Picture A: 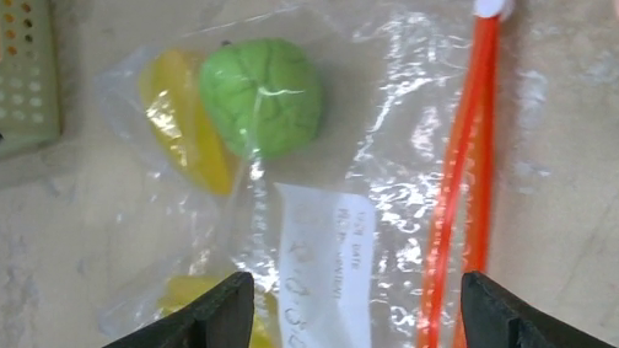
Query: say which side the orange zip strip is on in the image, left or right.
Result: right
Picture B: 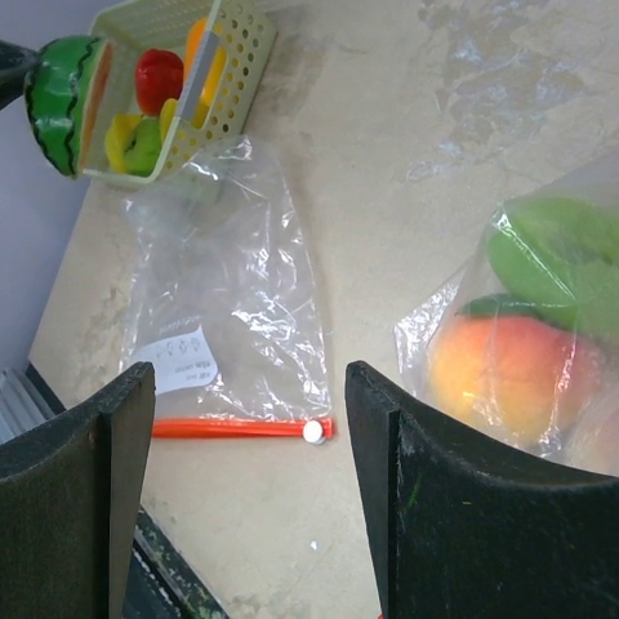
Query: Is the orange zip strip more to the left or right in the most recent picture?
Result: left
